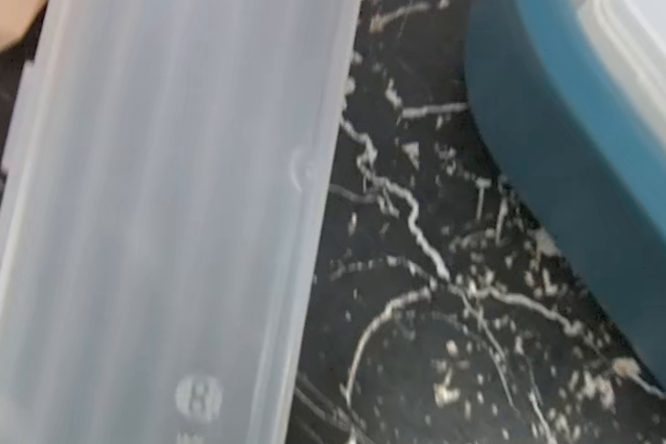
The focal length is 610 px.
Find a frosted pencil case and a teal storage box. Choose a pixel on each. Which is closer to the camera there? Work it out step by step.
Frosted pencil case: pixel (169, 192), depth ≈ 15.5 cm
Teal storage box: pixel (566, 117), depth ≈ 8.9 cm
Comparison: 8.9 < 15.5
Closer to the camera: teal storage box
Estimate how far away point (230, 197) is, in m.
0.154
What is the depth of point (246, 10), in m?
0.158
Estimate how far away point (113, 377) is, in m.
0.150
